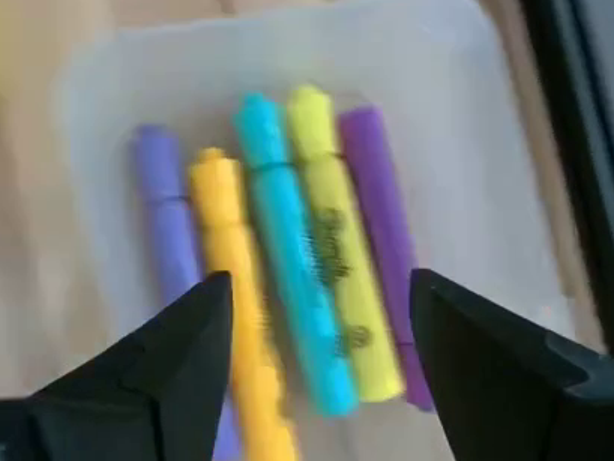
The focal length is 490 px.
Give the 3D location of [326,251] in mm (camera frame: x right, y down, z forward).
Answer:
(7, 8, 189)

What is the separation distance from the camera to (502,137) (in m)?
0.224

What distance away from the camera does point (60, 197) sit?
17.9cm

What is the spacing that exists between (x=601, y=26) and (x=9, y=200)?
0.267 m

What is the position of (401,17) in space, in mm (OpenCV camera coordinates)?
(31, -71, 162)

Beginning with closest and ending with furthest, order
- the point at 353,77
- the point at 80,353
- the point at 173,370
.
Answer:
the point at 173,370 < the point at 80,353 < the point at 353,77

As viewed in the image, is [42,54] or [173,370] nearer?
[173,370]

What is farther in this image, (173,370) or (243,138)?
(243,138)

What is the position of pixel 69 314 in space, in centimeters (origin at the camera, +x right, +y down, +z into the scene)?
(-8.8, 3.1, 17.8)

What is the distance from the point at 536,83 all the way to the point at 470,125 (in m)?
0.043

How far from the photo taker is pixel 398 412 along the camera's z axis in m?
0.213

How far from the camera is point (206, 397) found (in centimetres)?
8.0

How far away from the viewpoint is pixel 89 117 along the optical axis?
183 mm

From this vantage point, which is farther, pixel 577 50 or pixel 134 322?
pixel 577 50

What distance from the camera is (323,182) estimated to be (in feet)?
0.619

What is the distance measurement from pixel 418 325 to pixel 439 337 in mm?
10

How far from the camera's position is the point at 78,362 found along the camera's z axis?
179 mm

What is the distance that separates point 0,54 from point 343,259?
15.0cm

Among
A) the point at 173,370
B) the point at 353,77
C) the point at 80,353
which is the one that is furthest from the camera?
the point at 353,77

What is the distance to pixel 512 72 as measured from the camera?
229 mm

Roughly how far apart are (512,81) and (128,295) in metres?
0.194

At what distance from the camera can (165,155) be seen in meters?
0.176

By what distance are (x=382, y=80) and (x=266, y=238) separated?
8.5 cm
